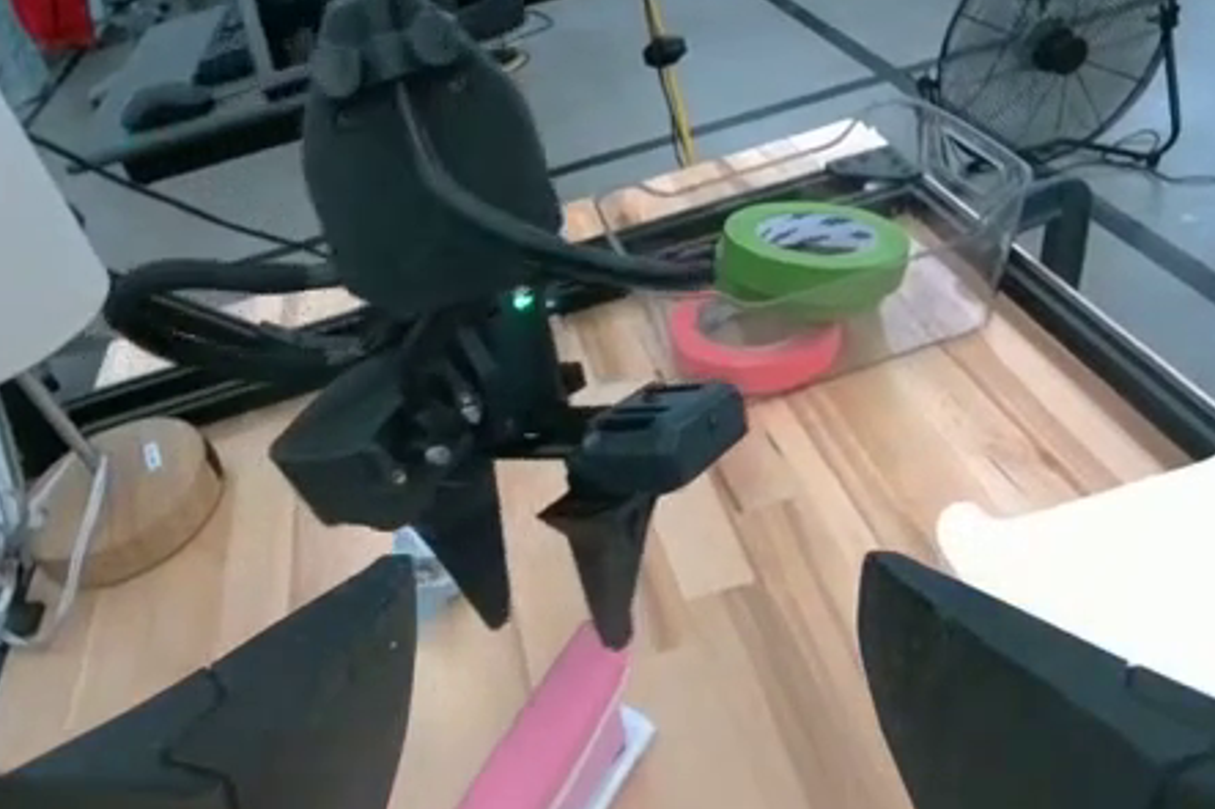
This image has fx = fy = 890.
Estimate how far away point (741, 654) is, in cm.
46.4
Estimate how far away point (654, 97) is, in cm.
303.8
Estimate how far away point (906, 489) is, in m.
0.520
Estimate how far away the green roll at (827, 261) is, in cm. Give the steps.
Physical span ≈ 11.9 cm
Edge pixels: (720, 243), (904, 274)
Span in the image = √((904 - 720)² + (274 - 243)²) = 187 px
Distance = focal length · physical span / span in the image = 890 · 11.9 / 187 = 56.6 cm
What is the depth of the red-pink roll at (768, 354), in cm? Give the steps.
Physical span ≈ 11.0 cm
Edge pixels: (671, 329), (828, 370)
Span in the image = √((828 - 671)² + (370 - 329)²) = 162 px
Distance = focal length · physical span / span in the image = 890 · 11.0 / 162 = 60.4 cm
